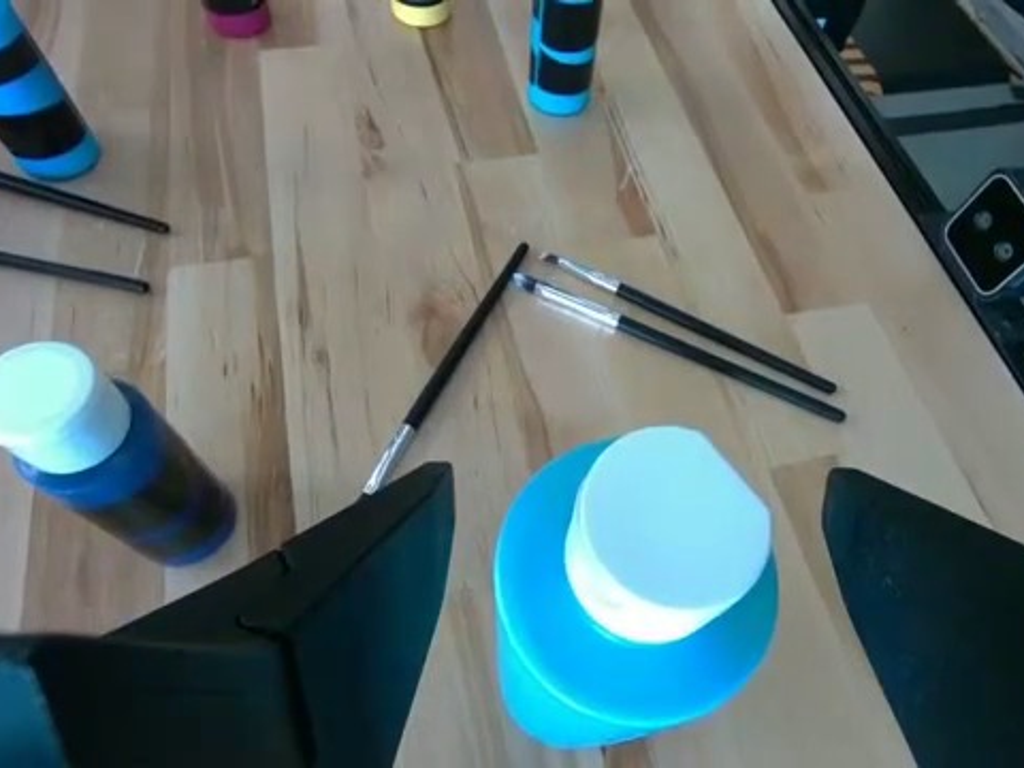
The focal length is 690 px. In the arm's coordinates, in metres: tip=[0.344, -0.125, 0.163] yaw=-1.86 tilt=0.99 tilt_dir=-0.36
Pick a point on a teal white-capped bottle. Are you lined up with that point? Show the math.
Teal white-capped bottle: at (638, 574)
Spot straight below the gripper: (644, 510)
Gap right in the picture ≈ -0.004 m
Gap up in the picture ≈ -0.015 m
Picture right, in the arm's axes = (cos(yaw), sin(yaw)) = (cos(-1.86), sin(-1.86)) = (-0.285, -0.958)
Picture up, in the arm's axes = (-sin(yaw), cos(yaw)) = (0.958, -0.285)
Move = gap right × picture right + gap up × picture up = -0.004 × (-0.285, -0.958) + (-0.015) × (0.958, -0.285) = (-0.013, 0.008) m
Goal = tip + move = (0.344, -0.125) + (-0.013, 0.008) = (0.331, -0.117) m
Length of the move = √((-0.013)² + 0.008²) = 0.015 m
Lined up (within 0.02 m)? 0.015 < 0.02, so yes
